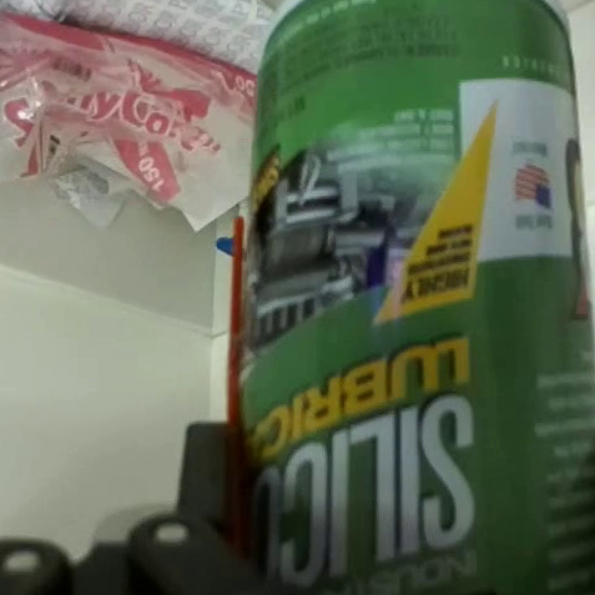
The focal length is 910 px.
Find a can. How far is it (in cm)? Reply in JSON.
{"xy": [422, 422], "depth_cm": 13.5}
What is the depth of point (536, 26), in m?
0.17
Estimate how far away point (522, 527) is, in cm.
13.1
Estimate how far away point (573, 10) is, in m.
0.66
